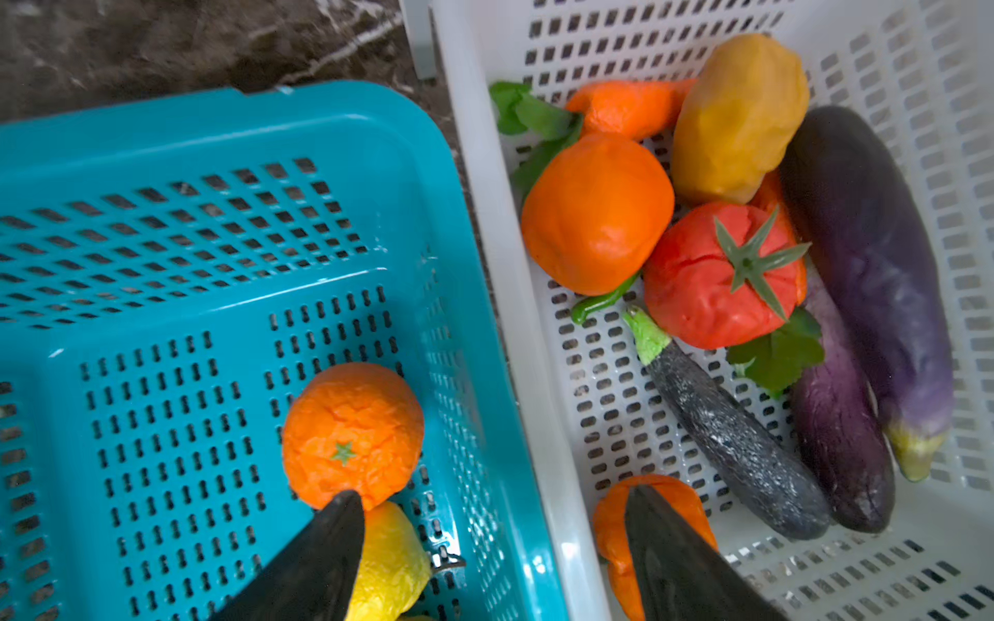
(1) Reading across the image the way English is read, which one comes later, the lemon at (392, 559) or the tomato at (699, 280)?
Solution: The tomato.
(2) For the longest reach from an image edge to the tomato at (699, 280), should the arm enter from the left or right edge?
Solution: Left.
